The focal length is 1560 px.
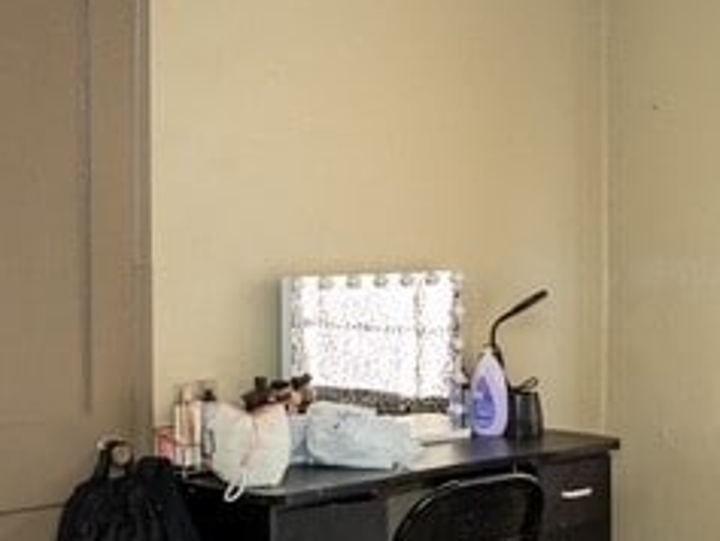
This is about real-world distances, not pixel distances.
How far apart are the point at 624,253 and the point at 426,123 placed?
0.82 meters

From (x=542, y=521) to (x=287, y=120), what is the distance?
1.23 metres

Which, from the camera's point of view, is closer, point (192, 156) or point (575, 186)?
point (192, 156)

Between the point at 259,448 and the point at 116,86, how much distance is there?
915 millimetres

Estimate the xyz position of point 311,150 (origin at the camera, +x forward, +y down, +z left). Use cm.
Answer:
(416, -32, 13)

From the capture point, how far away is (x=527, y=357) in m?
4.67

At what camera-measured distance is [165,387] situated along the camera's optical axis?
3.87 m

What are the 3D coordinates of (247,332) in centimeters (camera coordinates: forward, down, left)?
(401, 16, 28)

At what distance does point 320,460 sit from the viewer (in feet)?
12.5

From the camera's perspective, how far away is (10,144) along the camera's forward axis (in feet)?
11.8

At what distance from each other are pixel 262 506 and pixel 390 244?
108 centimetres

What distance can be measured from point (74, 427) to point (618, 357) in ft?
6.04

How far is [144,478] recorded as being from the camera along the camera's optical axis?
3593 mm

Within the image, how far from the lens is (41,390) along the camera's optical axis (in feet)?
12.0

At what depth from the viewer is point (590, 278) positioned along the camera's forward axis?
15.9 ft

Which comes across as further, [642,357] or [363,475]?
[642,357]

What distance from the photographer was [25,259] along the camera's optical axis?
3.63 m

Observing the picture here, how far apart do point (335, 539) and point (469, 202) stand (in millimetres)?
1303

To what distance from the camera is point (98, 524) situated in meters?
3.52

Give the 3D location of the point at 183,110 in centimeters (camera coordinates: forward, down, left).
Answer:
(389, -39, 43)

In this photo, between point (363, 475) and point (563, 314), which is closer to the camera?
point (363, 475)
